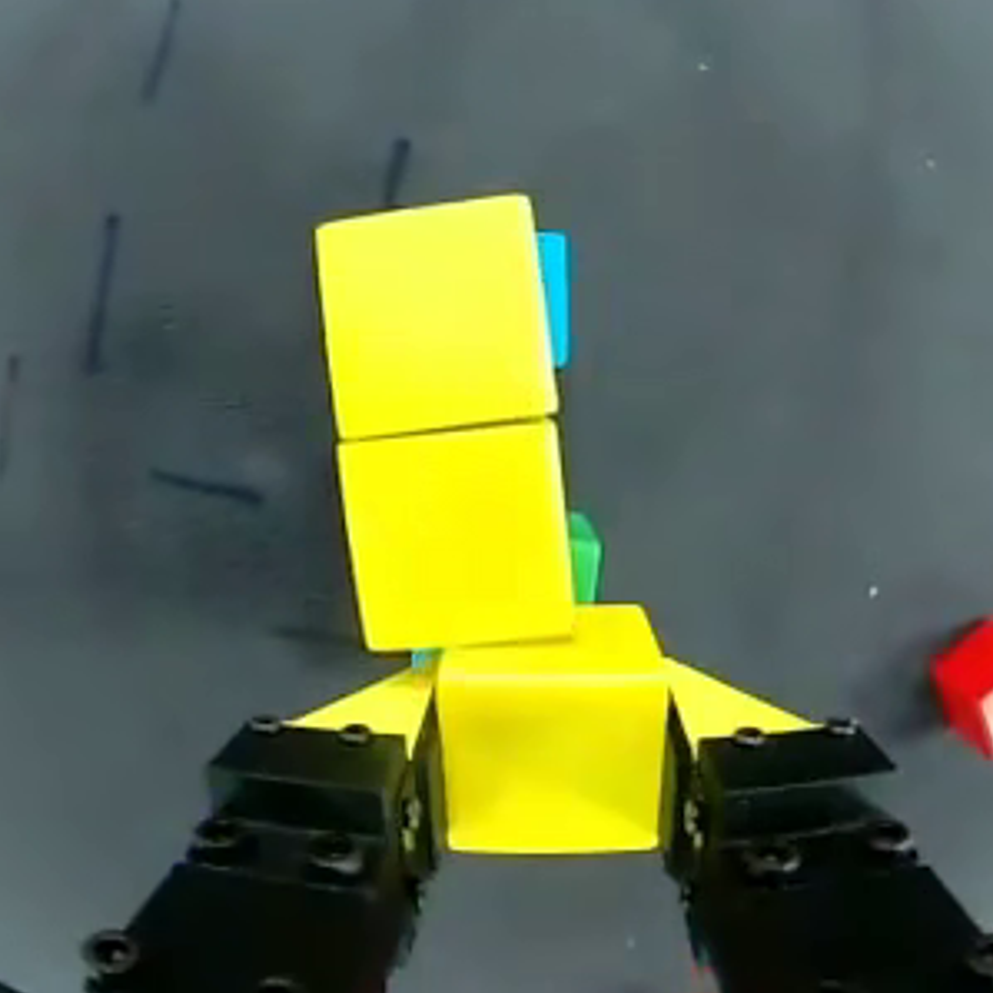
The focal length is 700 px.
**Question:** How wide must the gripper open to fit around the yellow cube @ (433, 303)?
**Answer:** 3.0 cm wide.

**Question:** What distance is the yellow cube @ (433, 303) from the camera at?
**Answer:** Its depth is about 9.3 cm.

